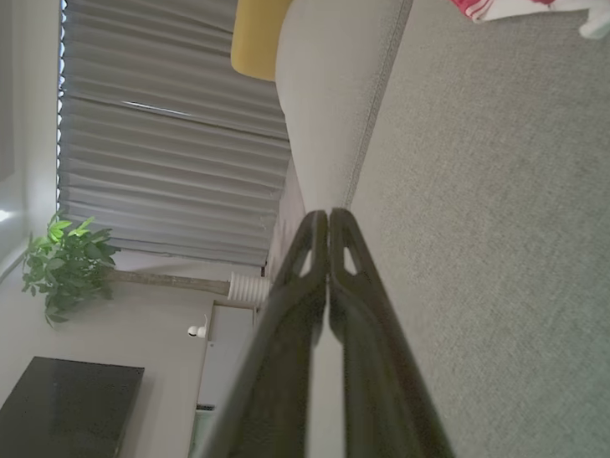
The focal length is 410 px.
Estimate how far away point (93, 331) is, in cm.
294.8
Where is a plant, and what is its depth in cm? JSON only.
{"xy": [69, 260], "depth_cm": 309.8}
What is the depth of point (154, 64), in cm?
345.1
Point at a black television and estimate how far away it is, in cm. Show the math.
Pixel: (64, 408)
Edge pixels: (3, 406), (128, 419)
Size in the image = √((128 − 3)² + (419 − 406)²) = 126 px
Physical size ≈ 69.2 cm
Distance from the camera = focal length × physical size ÷ size in the image = 410 × 69.2 ÷ 126 = 225.2 cm
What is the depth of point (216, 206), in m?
4.00
